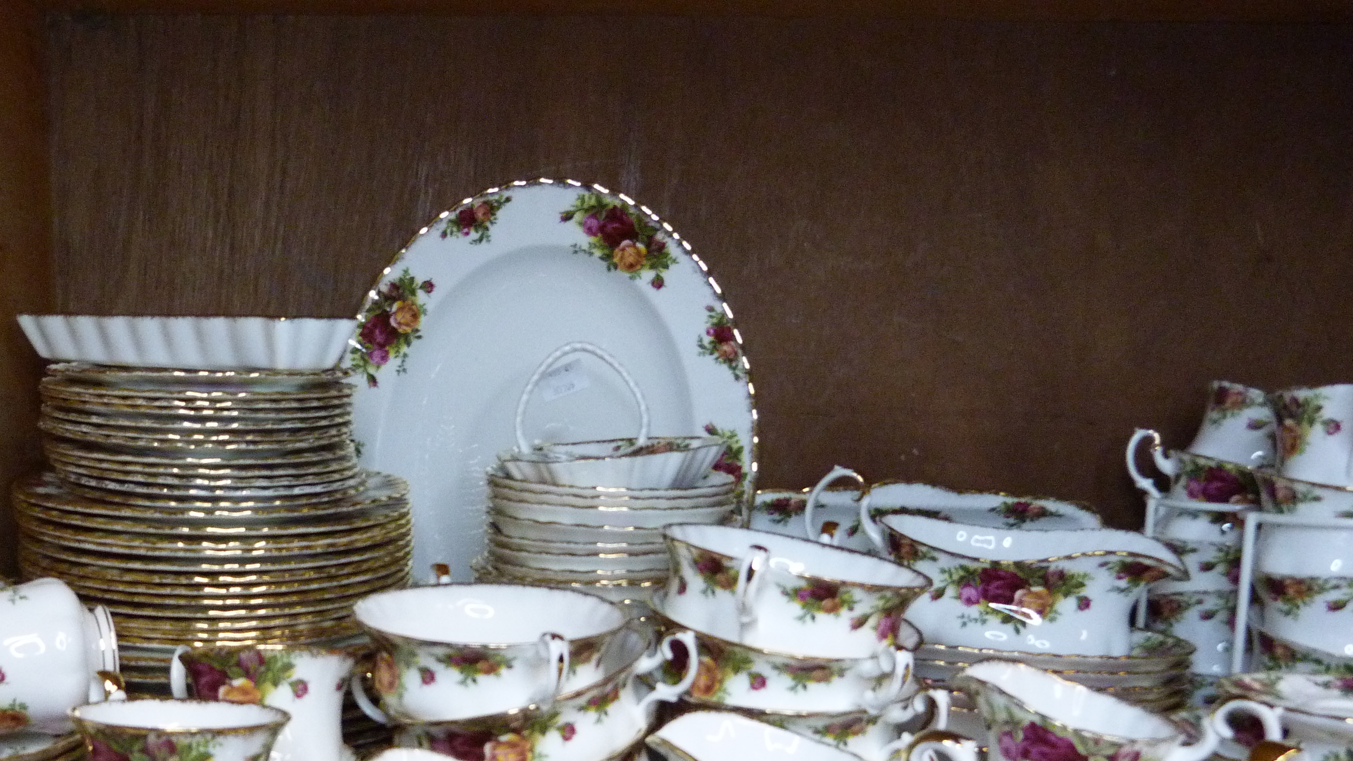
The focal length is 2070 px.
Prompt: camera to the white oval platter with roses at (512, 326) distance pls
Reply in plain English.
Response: I'd say 1.22 m.

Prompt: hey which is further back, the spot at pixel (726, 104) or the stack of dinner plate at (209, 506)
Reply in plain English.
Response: The spot at pixel (726, 104), it's more distant.

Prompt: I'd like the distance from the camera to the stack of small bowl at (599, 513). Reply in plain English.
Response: That's 1.09 m.

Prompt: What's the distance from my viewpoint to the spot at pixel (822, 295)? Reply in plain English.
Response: Depth: 1.23 m.

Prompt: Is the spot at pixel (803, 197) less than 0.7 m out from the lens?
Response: No.

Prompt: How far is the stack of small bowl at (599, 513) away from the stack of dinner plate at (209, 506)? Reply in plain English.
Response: I'd say 0.21 m.

